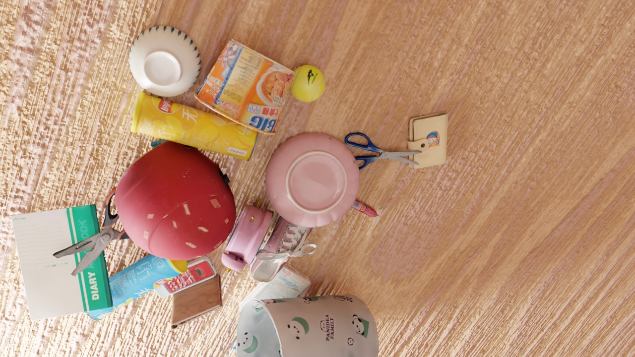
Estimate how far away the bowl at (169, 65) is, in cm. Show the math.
Opposite edges: (128, 61), (200, 61)
Physical size ~ 11.9 cm
Size in pixels = 200 - 128 = 72 px
Focal length ~ 460 px
Distance from the camera = focal length * physical size / size in pixels = 460 * 11.9 / 72 = 76.0 cm
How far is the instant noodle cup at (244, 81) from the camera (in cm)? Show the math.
Opposite edges: (211, 69), (284, 106)
Physical size ~ 13.8 cm
Size in pixels = sqrt((284 - 211)**2 + (106 - 69)**2) = 82 px
Distance from the camera = focal length * physical size / size in pixels = 460 * 13.8 / 82 = 77.4 cm
